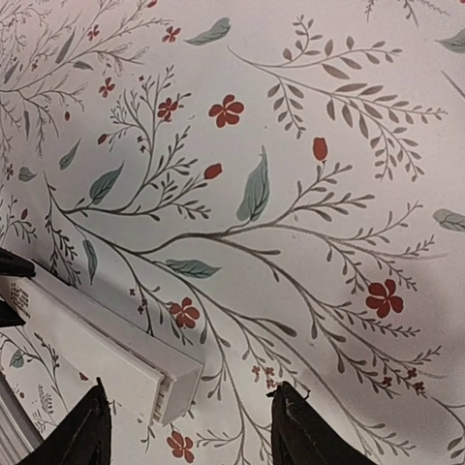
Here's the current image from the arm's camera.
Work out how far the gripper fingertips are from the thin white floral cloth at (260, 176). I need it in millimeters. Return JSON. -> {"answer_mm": 90}
